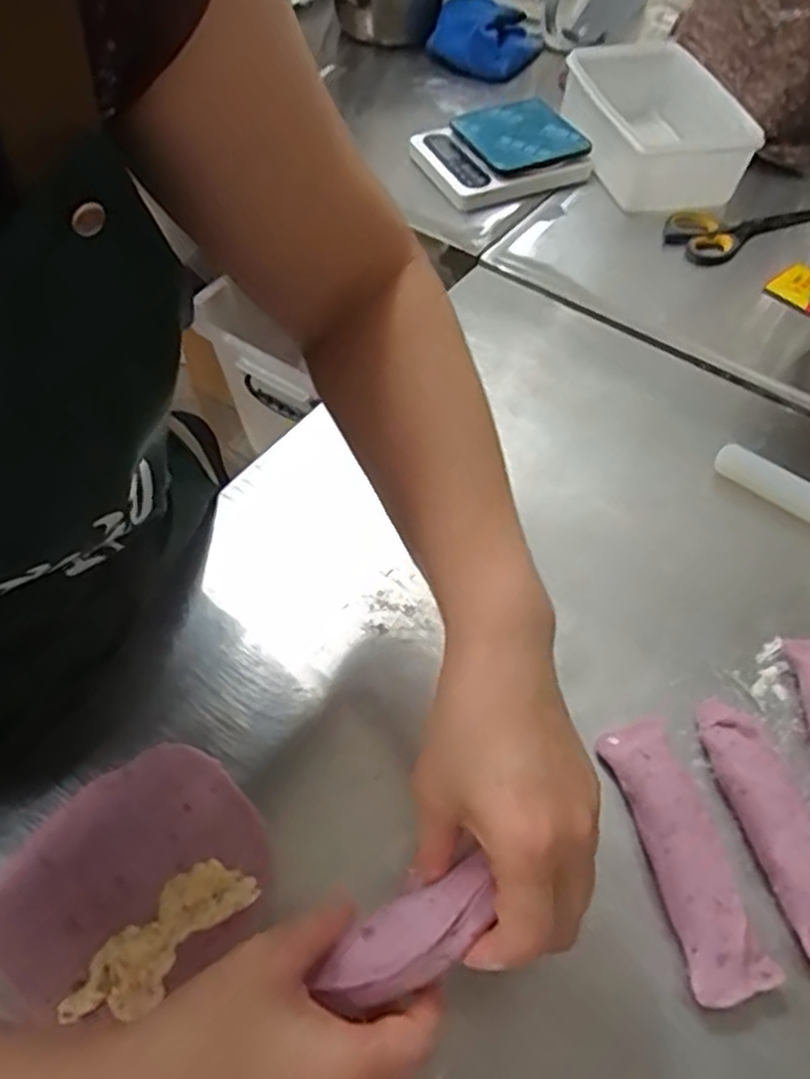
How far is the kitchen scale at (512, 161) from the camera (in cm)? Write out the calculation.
Edge pixels: (423, 174), (581, 132)
Real size ≈ 18.7 cm
Size in the image = √((581 − 423)² + (174 − 132)²) = 163 px
Focal length ≈ 740 px
Distance from the camera = focal length × real size / size in the image = 740 × 18.7 / 163 = 84.9 cm
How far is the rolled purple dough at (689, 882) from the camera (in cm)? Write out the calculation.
Edge pixels: (619, 729), (744, 1001)
Real size ≈ 17.7 cm
Size in the image = √((744 − 619)² + (1001 − 729)²) = 299 px
Distance from the camera = focal length × real size / size in the image = 740 × 17.7 / 299 = 43.8 cm
